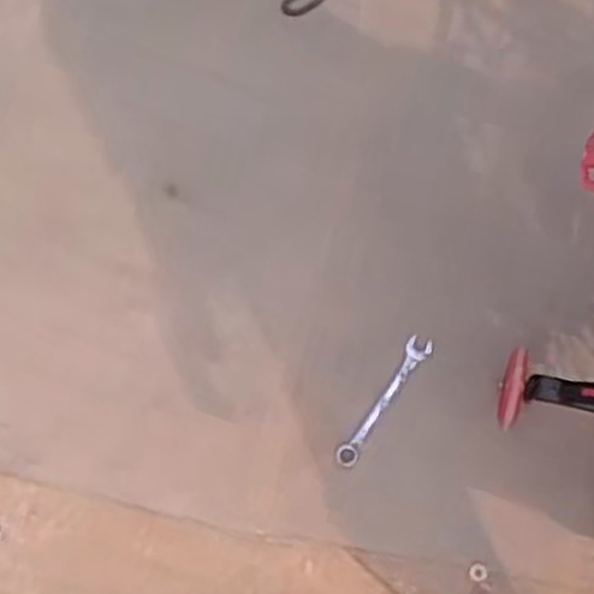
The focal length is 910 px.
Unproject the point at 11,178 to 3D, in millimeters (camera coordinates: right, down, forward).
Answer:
(-432, -182, 1391)

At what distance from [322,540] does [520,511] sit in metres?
0.249

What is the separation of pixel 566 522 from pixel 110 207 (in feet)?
2.532

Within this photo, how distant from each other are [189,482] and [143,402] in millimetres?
127

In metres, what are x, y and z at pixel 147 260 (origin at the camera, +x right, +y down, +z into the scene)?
(-0.216, -0.056, 1.332)

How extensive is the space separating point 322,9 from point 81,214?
54.3 centimetres

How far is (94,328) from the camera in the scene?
4.259 feet

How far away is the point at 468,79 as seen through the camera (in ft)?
4.772

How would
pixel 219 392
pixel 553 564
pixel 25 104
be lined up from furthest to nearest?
pixel 25 104, pixel 219 392, pixel 553 564

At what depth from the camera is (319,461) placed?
1.202 metres

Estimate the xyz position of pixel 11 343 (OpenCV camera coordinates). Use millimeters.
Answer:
(-398, 62, 1305)

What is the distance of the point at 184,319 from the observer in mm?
1287

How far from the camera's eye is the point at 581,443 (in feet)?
3.805

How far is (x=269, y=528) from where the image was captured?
1.181 metres

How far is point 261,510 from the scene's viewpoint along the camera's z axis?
1.189 m

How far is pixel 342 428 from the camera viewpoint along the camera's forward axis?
4.001 ft

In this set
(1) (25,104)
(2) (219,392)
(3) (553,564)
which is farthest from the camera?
(1) (25,104)

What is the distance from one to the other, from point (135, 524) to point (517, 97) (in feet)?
2.865

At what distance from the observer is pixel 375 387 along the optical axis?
1241mm

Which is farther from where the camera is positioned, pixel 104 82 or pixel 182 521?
pixel 104 82

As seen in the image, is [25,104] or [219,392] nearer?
[219,392]

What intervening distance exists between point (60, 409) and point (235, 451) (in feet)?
0.809
